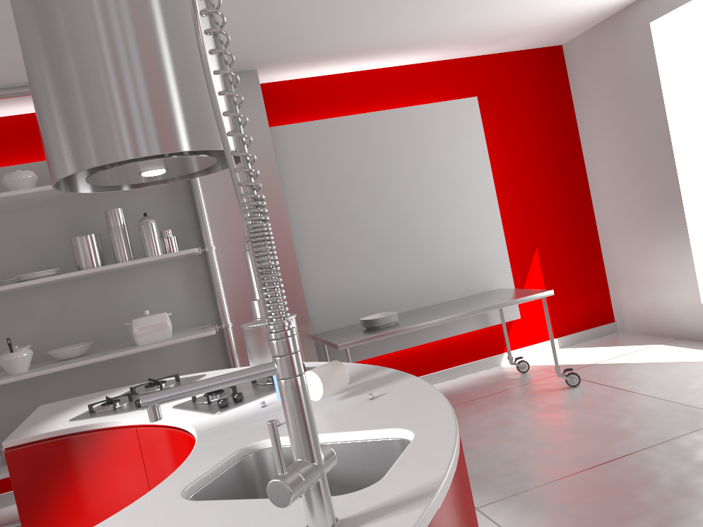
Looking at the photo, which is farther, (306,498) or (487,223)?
(487,223)

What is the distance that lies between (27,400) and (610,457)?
11.4 feet

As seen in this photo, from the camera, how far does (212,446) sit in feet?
4.80

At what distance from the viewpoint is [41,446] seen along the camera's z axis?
2017mm

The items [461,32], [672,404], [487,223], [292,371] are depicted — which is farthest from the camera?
[487,223]

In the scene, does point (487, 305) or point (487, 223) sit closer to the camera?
point (487, 305)

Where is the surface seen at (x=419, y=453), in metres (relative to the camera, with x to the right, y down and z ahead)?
(0.12, 0.35, 1.14)

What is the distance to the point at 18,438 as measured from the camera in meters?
2.01

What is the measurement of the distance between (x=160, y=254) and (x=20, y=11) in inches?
79.1

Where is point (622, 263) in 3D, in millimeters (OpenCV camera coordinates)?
(2329, -3, 5381)

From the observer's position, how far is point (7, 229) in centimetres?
401

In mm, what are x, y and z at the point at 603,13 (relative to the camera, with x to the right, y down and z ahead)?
(1926, -1918, 4808)

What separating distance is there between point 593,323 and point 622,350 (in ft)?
2.02

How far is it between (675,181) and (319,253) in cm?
269

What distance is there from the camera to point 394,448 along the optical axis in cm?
131

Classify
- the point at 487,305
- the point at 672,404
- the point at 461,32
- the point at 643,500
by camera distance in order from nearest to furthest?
the point at 643,500, the point at 672,404, the point at 487,305, the point at 461,32

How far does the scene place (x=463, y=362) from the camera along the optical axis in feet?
17.1

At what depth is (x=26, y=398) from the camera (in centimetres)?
402

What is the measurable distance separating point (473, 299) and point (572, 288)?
1.39 meters

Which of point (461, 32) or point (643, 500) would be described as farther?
point (461, 32)

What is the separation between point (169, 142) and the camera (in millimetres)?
1874

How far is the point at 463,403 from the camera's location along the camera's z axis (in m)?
4.43

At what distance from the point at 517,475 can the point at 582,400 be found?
3.71 ft
